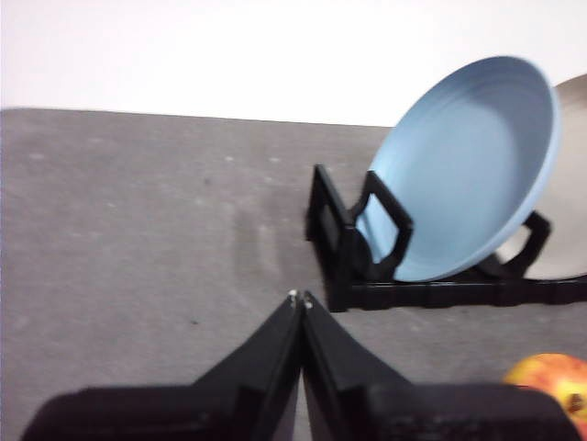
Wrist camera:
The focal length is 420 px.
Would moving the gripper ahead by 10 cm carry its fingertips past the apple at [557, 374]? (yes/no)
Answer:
yes
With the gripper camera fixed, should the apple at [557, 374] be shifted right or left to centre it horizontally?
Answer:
left
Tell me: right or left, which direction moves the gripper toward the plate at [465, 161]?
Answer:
right
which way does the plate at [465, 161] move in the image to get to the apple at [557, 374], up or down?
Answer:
down
